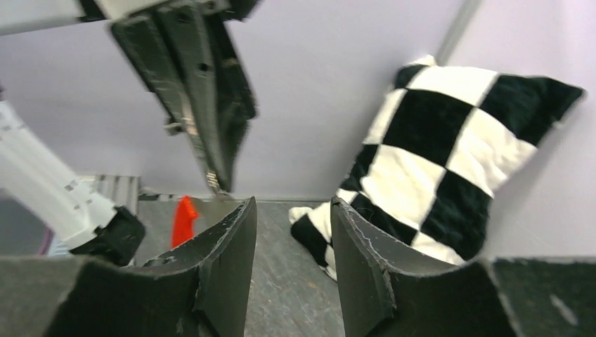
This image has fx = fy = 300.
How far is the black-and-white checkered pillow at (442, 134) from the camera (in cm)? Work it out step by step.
Physical span ≈ 32.0 cm
Opposite edges: (385, 97), (508, 177)
Span in the image = √((508 − 385)² + (177 − 97)²) = 147 px
Depth = focal length × physical span ÷ span in the image = 300 × 32.0 ÷ 147 = 65.3 cm
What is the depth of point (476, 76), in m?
0.653
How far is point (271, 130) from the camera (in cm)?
79.9
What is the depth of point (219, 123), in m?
0.208
